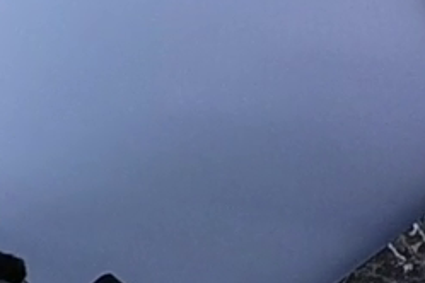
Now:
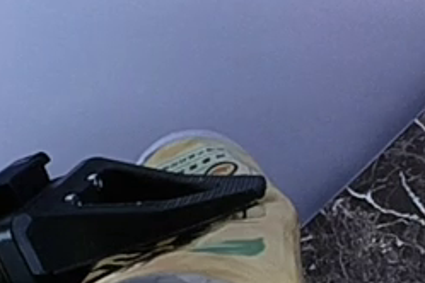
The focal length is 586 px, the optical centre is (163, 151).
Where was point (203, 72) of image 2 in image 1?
[194, 172]
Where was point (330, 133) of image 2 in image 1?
[305, 247]
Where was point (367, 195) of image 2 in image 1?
out of view
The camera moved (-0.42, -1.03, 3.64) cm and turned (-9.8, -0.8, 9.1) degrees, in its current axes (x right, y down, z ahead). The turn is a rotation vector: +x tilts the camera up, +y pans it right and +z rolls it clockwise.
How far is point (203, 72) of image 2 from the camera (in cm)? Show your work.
In image 1: (194, 172)
Lens distortion: small
Corrected for the turn = (194, 172) rotated by (9.8, 0.8, -9.1) degrees = (197, 66)
Parallax in x = 197 - 203 = -6 px, too small to triangulate
Estimated depth ≈ 63.5 cm
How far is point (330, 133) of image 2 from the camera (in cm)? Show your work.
In image 1: (305, 247)
Lens distortion: too large to triangulate
Estimated depth ≈ 69.9 cm
